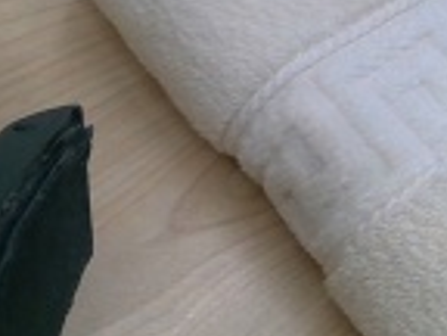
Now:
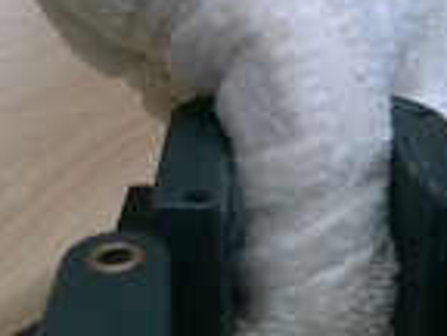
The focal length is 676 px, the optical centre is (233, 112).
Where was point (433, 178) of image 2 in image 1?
on the gripper
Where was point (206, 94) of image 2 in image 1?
moved
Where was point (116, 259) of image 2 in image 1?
on the gripper
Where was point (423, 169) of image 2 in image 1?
on the gripper
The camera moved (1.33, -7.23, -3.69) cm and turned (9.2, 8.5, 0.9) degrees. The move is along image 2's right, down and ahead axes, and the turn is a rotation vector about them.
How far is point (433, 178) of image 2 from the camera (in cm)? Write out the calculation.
Match in image 1: it moves with the camera, so can't triangulate
Depth by eye: about 8.0 cm
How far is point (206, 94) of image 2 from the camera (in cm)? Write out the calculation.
Match in image 1: it moved, so can't triangulate
Depth by eye: about 10.3 cm
